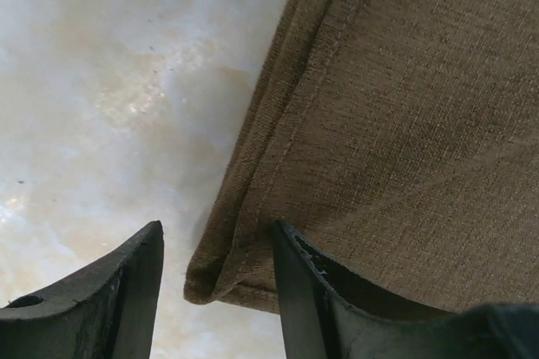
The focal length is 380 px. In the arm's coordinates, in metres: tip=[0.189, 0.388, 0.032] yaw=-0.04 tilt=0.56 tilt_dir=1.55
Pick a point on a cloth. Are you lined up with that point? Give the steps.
Cloth: at (415, 149)
Where the gripper would land: (218, 217)
Offset right in the image ≈ 0.080 m
Offset up in the image ≈ 0.030 m
Image right, in the arm's axes = (cos(yaw), sin(yaw)) = (cos(-0.04), sin(-0.04)) = (0.999, -0.040)
Image up, in the arm's axes = (-sin(yaw), cos(yaw)) = (0.040, 0.999)
Move = offset right × image right + offset up × image up = 0.080 × (0.999, -0.040) + 0.030 × (0.040, 0.999) = (0.081, 0.027) m
New position = tip + move = (0.189, 0.388) + (0.081, 0.027) = (0.270, 0.415) m
Distance to move = √(0.081² + 0.027²) = 0.085 m
Lined up (within 0.02 m)? 0.085 ≥ 0.02, so no
